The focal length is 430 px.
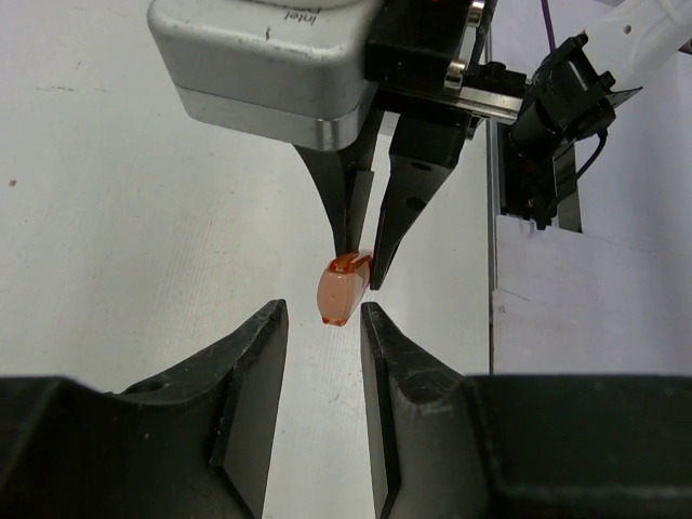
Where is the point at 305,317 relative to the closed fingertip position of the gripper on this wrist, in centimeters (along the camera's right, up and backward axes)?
(-2.6, -3.5, -25.9)

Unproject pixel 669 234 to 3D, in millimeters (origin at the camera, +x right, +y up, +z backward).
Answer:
(429, 38, -543)

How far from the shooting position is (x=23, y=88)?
416mm

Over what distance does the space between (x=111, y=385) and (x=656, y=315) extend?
59.0 centimetres

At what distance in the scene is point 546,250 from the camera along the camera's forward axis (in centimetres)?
48.9

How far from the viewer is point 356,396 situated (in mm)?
396

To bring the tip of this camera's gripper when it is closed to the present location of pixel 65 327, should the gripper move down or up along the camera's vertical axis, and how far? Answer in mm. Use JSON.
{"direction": "down", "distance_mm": 38}

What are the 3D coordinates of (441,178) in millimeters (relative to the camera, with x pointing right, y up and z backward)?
(36, 30, -148)

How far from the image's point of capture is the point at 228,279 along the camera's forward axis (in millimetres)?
404

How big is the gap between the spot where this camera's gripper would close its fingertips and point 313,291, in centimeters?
26.9

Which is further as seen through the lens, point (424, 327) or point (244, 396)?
point (424, 327)

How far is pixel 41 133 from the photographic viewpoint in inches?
16.03

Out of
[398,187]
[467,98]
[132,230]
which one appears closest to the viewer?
[467,98]

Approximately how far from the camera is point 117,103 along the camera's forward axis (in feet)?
1.420

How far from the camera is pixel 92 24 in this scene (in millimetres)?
454

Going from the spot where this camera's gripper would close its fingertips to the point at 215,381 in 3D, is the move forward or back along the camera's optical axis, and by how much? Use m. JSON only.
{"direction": "back", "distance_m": 0.072}

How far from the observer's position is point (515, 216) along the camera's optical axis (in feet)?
1.619

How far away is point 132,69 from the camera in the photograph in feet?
1.470

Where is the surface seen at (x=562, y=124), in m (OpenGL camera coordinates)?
(0.226, 0.140, -0.424)

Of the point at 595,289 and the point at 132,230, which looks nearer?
the point at 132,230

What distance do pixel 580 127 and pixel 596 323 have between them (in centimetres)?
21.8

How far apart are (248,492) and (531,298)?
44.0 cm

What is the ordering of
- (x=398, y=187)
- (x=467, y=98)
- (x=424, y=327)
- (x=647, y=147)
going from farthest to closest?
(x=647, y=147), (x=424, y=327), (x=398, y=187), (x=467, y=98)

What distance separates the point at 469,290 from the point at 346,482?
0.745 feet

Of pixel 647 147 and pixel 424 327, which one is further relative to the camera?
pixel 647 147

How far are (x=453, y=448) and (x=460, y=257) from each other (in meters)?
0.441

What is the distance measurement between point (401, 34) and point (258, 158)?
1.295 feet
